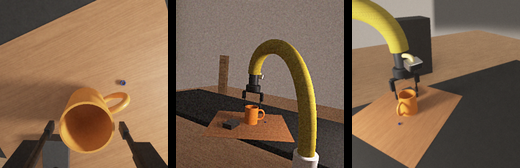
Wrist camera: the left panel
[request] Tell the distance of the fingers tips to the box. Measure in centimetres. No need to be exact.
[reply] 13 centimetres
